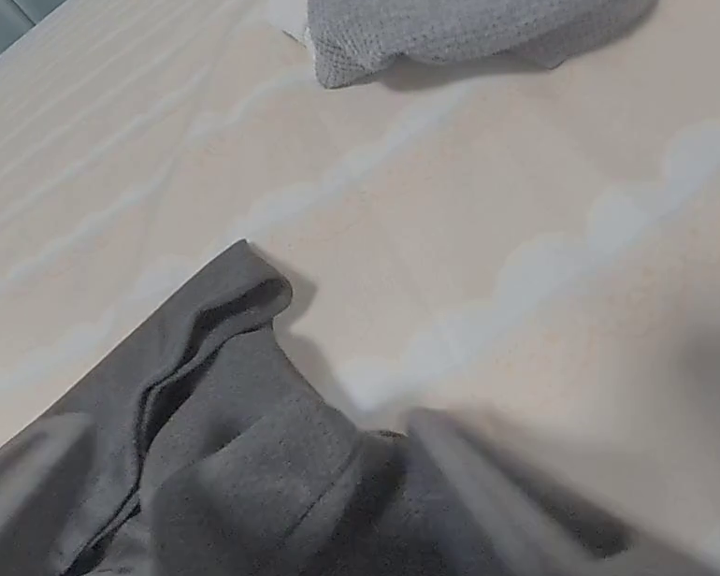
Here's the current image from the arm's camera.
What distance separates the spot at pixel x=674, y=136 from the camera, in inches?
5.0 inches
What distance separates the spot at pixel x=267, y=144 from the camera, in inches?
7.8 inches
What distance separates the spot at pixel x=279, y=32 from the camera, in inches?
9.7 inches
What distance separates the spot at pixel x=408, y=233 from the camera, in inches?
5.8 inches
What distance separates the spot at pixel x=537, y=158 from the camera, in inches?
5.6 inches
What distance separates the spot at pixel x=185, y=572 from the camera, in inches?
3.3 inches
